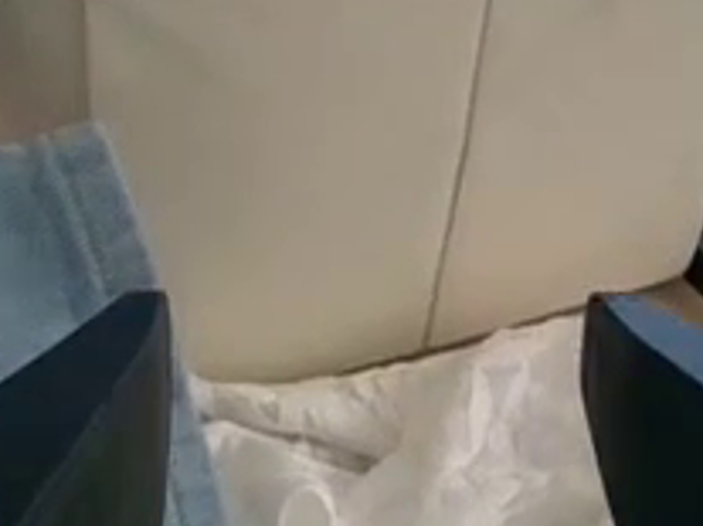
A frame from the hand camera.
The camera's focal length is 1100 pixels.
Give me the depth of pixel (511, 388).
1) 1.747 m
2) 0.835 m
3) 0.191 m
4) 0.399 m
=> 4) 0.399 m
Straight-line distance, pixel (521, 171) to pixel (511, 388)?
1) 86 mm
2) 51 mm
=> 1) 86 mm
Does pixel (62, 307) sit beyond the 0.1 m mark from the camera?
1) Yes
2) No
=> 1) Yes
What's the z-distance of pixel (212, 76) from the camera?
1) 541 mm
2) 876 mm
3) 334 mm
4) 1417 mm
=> 3) 334 mm
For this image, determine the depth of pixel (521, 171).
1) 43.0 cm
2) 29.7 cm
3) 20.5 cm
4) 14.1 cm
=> 1) 43.0 cm
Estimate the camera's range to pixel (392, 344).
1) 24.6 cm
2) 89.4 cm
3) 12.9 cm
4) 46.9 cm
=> 4) 46.9 cm
